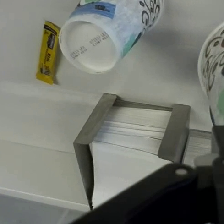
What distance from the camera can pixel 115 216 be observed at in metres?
0.099

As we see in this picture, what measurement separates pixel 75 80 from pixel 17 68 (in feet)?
0.327

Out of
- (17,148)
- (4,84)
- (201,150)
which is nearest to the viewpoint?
(201,150)

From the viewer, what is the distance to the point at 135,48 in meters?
0.466

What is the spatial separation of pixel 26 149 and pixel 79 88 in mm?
222

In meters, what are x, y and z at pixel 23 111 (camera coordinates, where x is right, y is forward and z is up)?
(-0.155, 0.643, 0.001)

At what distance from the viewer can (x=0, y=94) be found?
0.633 meters

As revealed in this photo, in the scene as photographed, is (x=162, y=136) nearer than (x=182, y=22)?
No

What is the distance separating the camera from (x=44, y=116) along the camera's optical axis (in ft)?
2.079

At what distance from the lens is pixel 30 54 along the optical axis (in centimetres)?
54.3

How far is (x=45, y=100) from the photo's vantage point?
60.2cm

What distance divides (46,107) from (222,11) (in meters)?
0.353

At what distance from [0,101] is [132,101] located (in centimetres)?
25.4

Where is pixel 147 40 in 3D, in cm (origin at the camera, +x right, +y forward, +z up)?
(4.8, 45.0, 9.7)

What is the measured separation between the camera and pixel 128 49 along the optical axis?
343 millimetres

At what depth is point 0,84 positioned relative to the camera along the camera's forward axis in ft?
2.013

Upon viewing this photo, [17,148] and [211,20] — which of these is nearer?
[211,20]

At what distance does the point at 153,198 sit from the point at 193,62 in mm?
370

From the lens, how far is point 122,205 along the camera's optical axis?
0.339 feet

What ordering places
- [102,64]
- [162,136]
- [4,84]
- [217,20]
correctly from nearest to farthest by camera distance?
[102,64] → [217,20] → [162,136] → [4,84]

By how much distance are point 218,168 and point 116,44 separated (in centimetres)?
21.7

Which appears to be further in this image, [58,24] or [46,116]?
[46,116]

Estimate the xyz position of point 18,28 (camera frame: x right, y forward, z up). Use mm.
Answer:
(-132, 515, 121)
